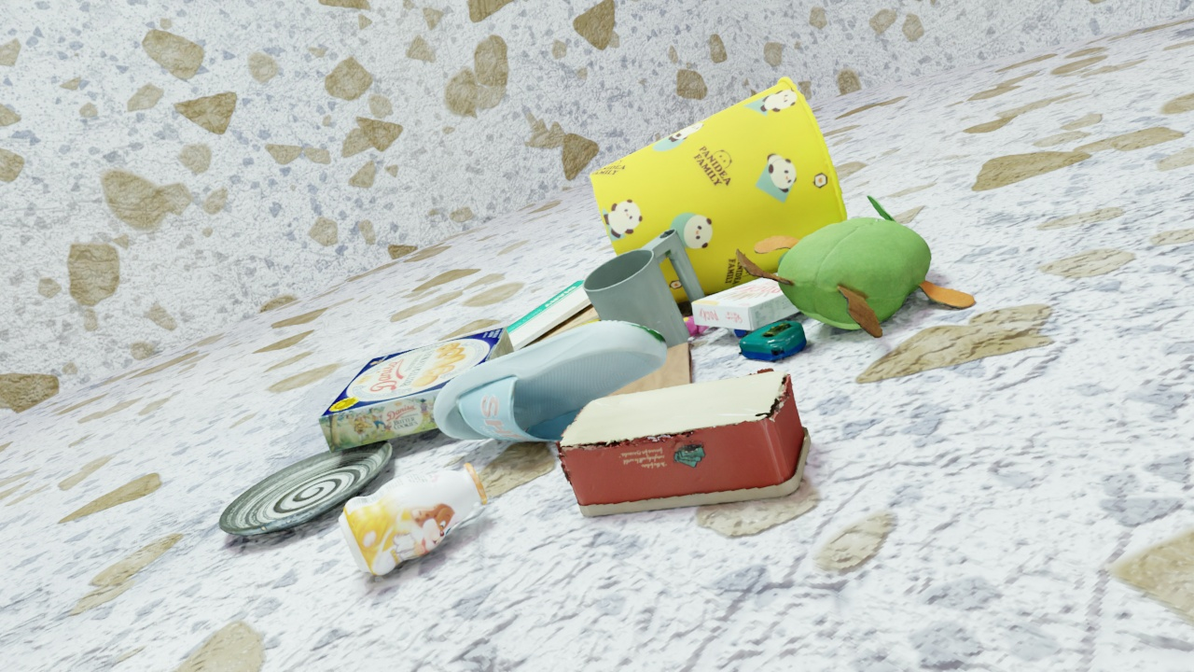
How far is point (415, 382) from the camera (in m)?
0.941
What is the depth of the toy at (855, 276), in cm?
82.8
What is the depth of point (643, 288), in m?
0.878
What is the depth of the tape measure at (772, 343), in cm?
81.8
